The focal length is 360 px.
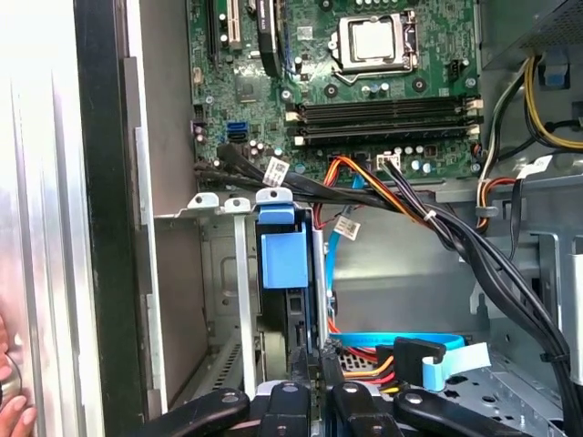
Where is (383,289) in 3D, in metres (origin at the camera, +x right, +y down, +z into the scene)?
(0.084, 0.062, 0.331)

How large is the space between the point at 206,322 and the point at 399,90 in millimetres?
264

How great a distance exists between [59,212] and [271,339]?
27.1 centimetres

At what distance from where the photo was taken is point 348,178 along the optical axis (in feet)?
1.01

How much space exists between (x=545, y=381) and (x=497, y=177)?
15.1cm

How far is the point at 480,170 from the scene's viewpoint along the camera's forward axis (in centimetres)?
30.7

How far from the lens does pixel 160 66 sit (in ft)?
0.81

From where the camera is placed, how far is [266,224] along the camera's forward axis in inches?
6.86

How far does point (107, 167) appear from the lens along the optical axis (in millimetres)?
157

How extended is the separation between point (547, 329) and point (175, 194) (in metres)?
0.25

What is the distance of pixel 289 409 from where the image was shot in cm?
10.0

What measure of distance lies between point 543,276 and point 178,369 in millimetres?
303

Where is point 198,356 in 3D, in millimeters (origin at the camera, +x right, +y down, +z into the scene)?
(-74, 106, 283)

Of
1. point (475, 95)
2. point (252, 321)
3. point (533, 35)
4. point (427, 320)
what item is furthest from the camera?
point (427, 320)

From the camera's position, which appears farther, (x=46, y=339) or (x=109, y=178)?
(x=46, y=339)

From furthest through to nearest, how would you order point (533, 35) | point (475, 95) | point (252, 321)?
point (475, 95) > point (533, 35) > point (252, 321)

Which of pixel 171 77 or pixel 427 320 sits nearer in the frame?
pixel 171 77

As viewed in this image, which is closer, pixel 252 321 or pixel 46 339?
pixel 252 321

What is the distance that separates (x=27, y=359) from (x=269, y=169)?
0.31 meters

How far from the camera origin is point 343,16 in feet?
1.01

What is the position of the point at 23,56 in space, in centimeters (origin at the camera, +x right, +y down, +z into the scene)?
(-25.2, -15.6, 33.5)

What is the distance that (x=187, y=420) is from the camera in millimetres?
94

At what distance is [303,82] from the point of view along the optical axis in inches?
12.21
